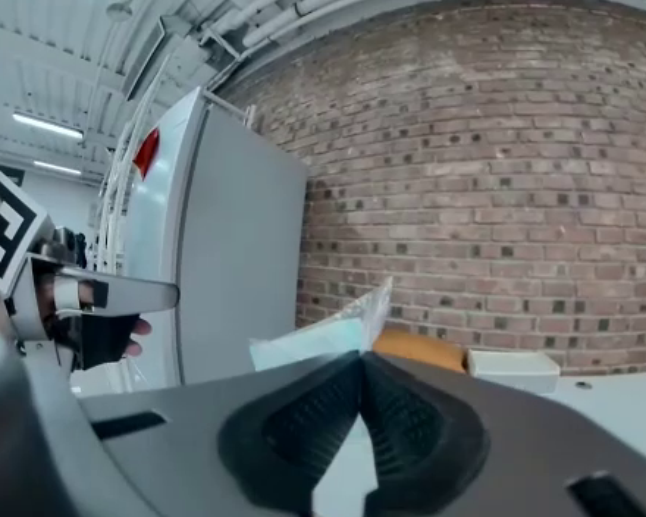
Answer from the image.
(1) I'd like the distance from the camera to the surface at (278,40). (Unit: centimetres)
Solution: 131.7cm
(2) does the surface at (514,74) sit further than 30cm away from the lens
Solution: Yes
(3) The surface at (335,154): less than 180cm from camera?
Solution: Yes
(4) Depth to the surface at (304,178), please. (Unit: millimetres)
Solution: 951mm
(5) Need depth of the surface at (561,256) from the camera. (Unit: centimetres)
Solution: 46.4cm
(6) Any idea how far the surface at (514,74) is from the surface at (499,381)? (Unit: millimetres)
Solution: 1119mm
